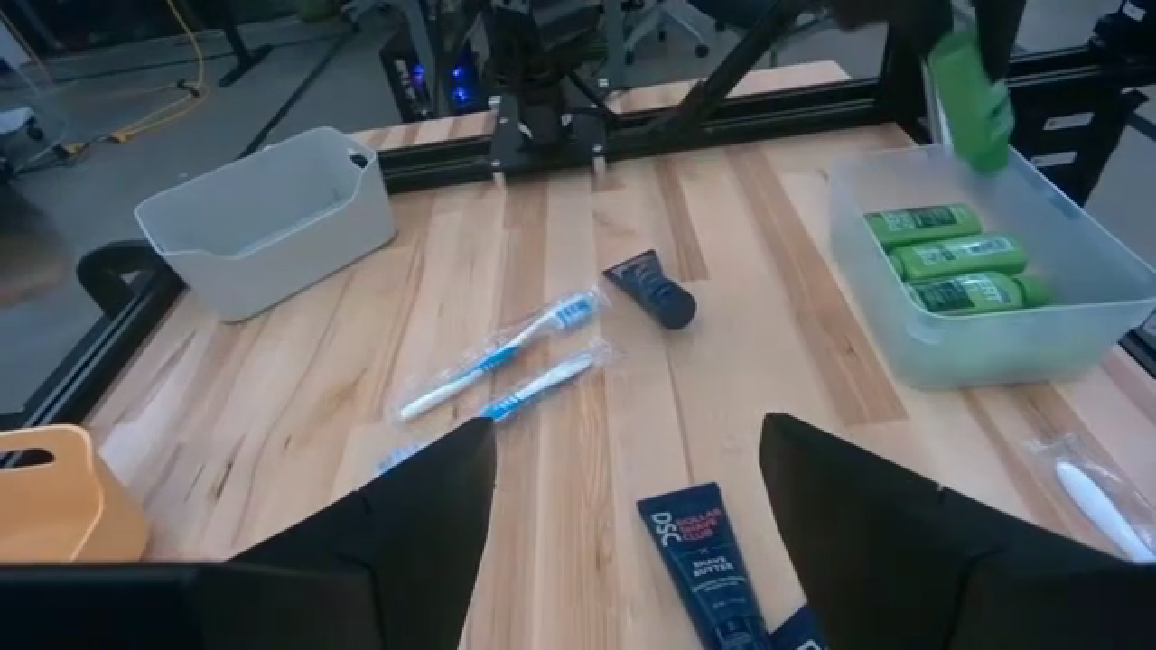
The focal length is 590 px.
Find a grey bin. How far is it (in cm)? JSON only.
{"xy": [255, 228], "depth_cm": 59.7}
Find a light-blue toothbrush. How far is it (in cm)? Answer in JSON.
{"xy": [575, 309], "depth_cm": 44.4}
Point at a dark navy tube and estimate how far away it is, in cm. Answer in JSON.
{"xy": [683, 515], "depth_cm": 31.0}
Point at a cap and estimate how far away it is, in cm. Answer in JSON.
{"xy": [1037, 287], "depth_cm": 37.2}
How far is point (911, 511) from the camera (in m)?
0.07
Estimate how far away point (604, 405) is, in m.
0.38
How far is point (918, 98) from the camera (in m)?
0.57
